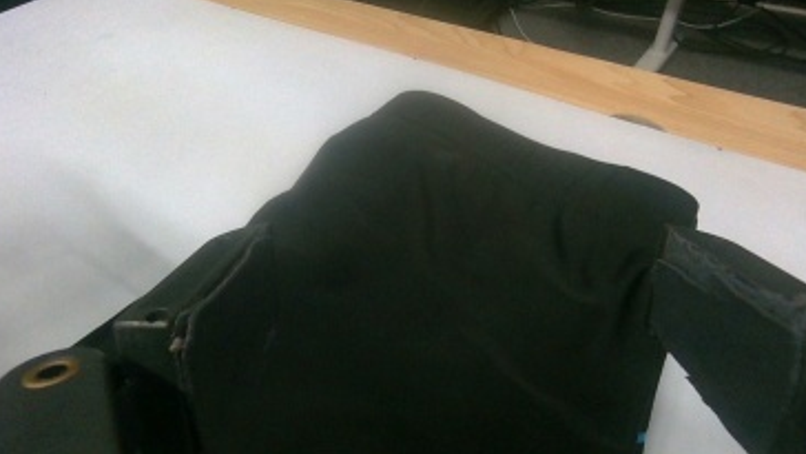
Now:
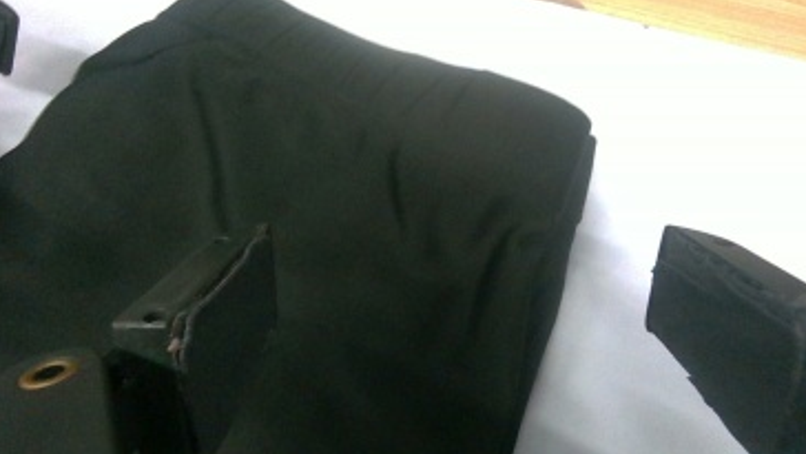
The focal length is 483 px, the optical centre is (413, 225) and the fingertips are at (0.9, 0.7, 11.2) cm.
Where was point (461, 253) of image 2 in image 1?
[608, 286]
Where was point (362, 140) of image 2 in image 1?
[534, 205]
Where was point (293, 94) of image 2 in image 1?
[485, 171]
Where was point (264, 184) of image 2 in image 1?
[464, 233]
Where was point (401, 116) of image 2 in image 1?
[563, 191]
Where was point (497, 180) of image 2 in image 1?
[634, 237]
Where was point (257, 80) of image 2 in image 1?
[459, 160]
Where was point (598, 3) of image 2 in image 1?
[677, 129]
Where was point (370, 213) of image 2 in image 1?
[541, 257]
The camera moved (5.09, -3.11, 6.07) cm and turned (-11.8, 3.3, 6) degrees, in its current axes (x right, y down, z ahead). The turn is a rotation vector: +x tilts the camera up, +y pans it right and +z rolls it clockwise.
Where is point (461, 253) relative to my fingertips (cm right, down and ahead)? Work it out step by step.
In image 1: (608, 286)
Lens distortion: small
Corrected for the turn = (608, 286) rotated by (11.8, -3.3, -6) degrees = (576, 167)
Shift in x = 576 - 461 = 115 px
Pixels from centre = 576 - 413 = 163 px
Depth = (focal length * move right - pixels from centre * move ahead) / shift = (483 * 5.09 - 163 * 6.07) / 115 = (2458.47 - 989.41) / 115 = 1469.06 / 115 = 12.8 cm
Right of the camera = (x - centre x) * depth / focal length = (461 - 413) * 12.8 / 483 = 1.3 cm
Down from the camera = (y - centre y) * depth / focal length = (253 - 225) * 12.8 / 483 = 0.7 cm
Offset = (right, down, depth) - fingertips = (1.3, 0.7, 12.8) - (0.9, 0.7, 11.2) = (0.4, 0.0, 1.6) cm
Would closing now pinch that exact spot? maybe
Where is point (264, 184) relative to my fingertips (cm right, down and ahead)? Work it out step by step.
In image 1: (464, 233)
Lens distortion: small
Corrected for the turn = (464, 233) rotated by (11.8, -3.3, -6) degrees = (432, 129)
Shift in x = 432 - 264 = 168 px
Pixels from centre = 432 - 413 = 19 px
Depth = (focal length * move right - pixels from centre * move ahead) / shift = (483 * 5.09 - 19 * 6.07) / 168 = (2458.47 - 115.33) / 168 = 2343.14 / 168 = 13.9 cm
Right of the camera = (x - centre x) * depth / focal length = (264 - 413) * 13.9 / 483 = -4.3 cm
Down from the camera = (y - centre y) * depth / focal length = (184 - 225) * 13.9 / 483 = -1.2 cm
Offset = (right, down, depth) - fingertips = (-4.3, -1.2, 13.9) - (0.9, 0.7, 11.2) = (-5.2, -1.9, 2.7) cm
Would closing now pinch that exact spot? no
